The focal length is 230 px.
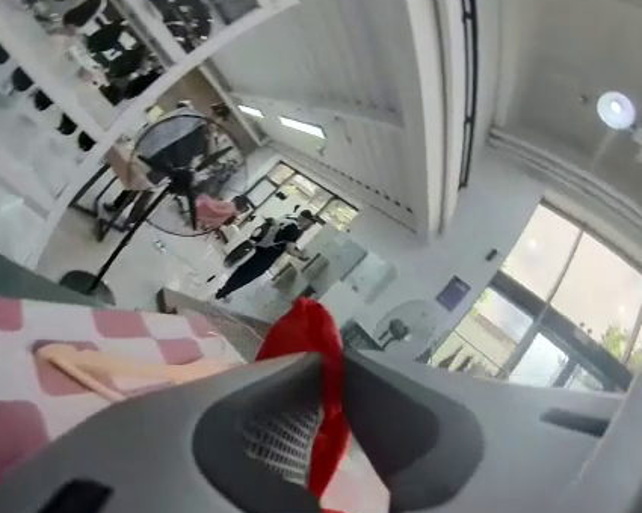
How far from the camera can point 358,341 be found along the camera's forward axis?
2987 millimetres

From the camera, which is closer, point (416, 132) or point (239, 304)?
point (416, 132)

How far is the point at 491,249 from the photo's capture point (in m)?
2.839

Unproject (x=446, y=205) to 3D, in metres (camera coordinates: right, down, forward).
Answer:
(1.630, -0.646, 2.679)

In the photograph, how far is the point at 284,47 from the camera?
2243 mm

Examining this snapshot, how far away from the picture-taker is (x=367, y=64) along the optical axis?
1706 mm

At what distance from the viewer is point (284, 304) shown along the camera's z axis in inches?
130.14

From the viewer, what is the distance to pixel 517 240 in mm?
2773

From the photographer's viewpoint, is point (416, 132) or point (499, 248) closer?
point (416, 132)

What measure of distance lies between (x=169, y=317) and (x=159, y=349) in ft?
0.284

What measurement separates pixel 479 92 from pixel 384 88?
1.745m

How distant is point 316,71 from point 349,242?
2.370 m

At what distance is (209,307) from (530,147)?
5.235m

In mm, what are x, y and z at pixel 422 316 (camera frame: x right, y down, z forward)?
(1105, 668, 2348)

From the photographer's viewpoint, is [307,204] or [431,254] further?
[307,204]

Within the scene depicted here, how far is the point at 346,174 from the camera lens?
4.322 m

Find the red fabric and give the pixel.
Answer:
(325, 438)

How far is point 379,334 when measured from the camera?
8.187ft
